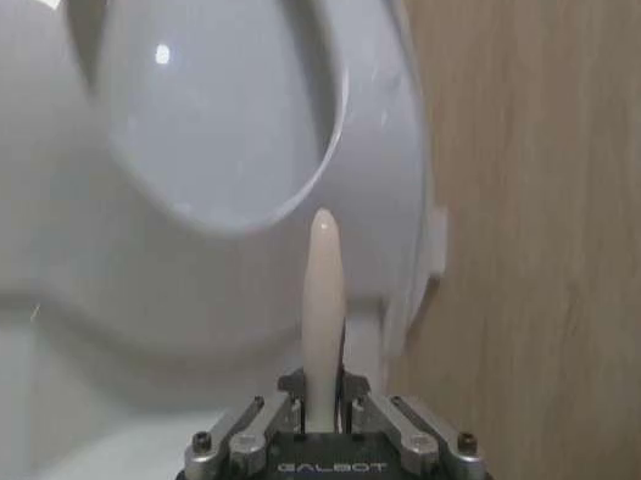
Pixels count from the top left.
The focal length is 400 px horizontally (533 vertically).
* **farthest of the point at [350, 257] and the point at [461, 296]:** the point at [461, 296]
